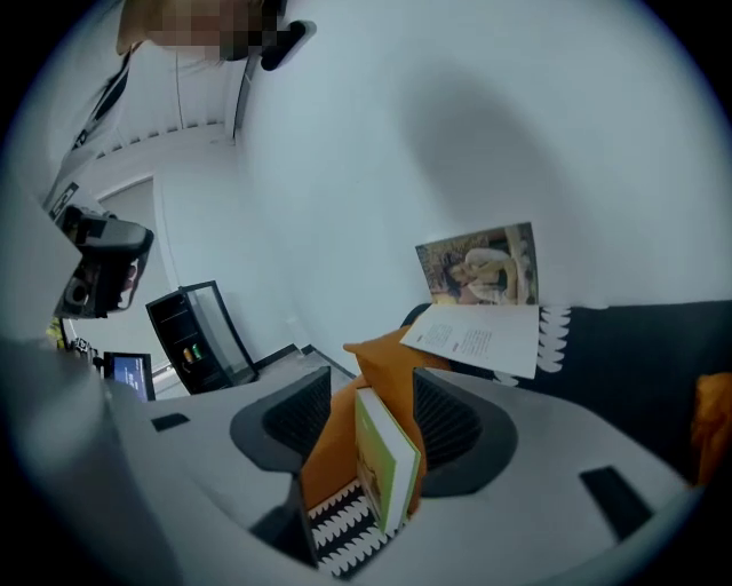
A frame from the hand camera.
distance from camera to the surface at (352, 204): 0.481 metres
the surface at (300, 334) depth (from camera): 1.714 metres
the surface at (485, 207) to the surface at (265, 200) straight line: 1.466 metres
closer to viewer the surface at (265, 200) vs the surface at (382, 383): the surface at (382, 383)
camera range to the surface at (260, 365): 1.699 metres
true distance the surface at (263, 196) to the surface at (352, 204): 1.167 metres
